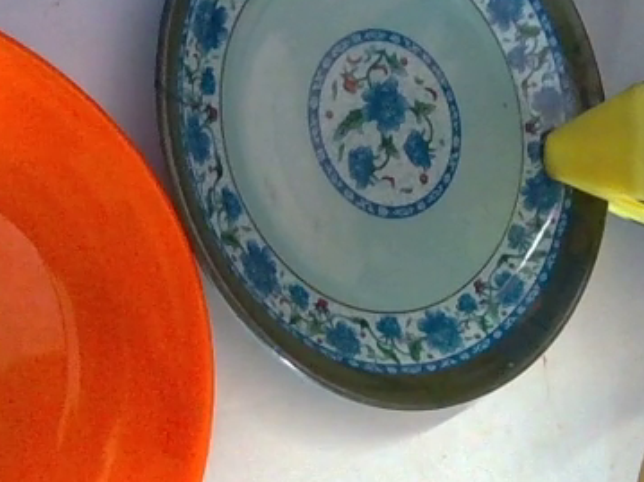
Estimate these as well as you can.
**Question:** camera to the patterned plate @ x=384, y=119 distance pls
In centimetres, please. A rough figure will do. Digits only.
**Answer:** 20

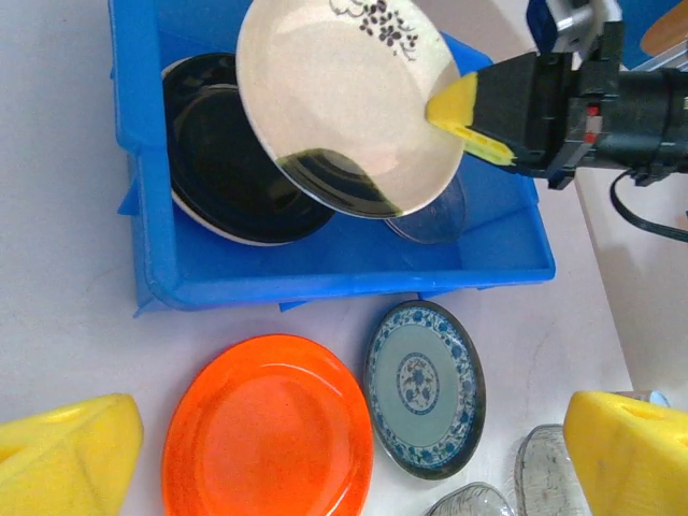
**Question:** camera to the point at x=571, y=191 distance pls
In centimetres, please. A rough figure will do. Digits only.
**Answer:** 73

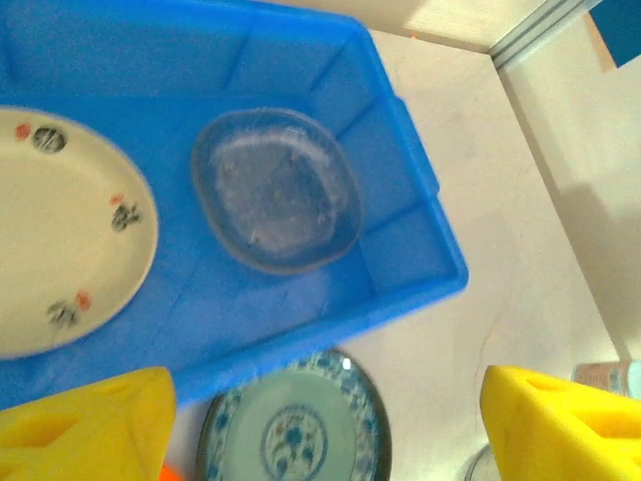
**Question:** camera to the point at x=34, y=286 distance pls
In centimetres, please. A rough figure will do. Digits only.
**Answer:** 23

